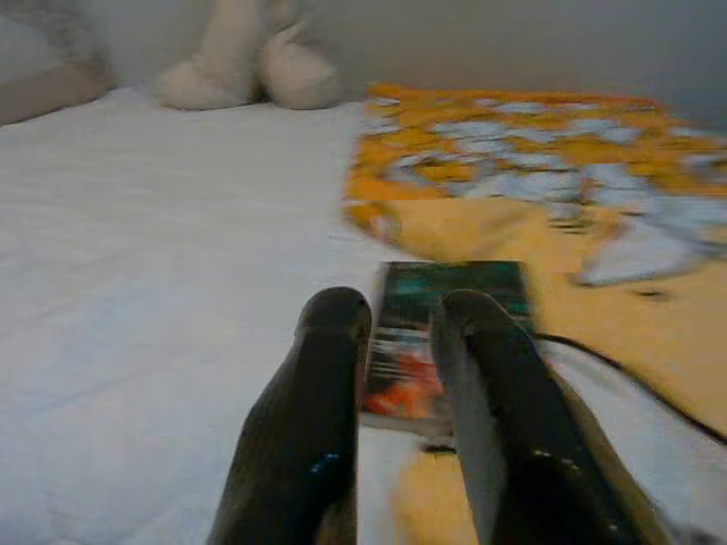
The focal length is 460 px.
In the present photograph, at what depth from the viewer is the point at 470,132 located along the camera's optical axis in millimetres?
921

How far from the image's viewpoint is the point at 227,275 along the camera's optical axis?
0.47 m

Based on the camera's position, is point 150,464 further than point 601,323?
No

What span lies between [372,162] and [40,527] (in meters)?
0.61

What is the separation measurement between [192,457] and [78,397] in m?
0.10

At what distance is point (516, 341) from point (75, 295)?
1.536ft

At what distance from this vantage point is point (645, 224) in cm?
43.7

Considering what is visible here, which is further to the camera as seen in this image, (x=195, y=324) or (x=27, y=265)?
(x=27, y=265)

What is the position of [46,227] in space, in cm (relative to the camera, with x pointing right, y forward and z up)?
(-38.4, 56.0, 5.1)

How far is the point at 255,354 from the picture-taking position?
1.219 ft

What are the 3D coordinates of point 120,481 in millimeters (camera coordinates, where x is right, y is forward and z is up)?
(-152, 291, -133)

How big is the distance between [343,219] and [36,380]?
35.7cm

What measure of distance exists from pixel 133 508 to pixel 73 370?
13.0 cm

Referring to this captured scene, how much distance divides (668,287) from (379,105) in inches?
34.45

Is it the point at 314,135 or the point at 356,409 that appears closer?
the point at 356,409

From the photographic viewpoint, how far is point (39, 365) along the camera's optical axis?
361 millimetres

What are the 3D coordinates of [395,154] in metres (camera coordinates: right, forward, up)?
(0.056, 0.787, 0.195)

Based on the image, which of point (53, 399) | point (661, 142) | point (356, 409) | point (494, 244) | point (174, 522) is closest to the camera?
point (356, 409)

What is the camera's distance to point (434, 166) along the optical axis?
735 mm

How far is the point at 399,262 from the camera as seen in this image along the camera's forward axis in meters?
0.47

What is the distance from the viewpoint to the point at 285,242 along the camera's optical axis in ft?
1.75

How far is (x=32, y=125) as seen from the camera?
0.97 m

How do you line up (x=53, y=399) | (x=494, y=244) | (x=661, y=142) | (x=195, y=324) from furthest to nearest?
(x=661, y=142) → (x=494, y=244) → (x=195, y=324) → (x=53, y=399)
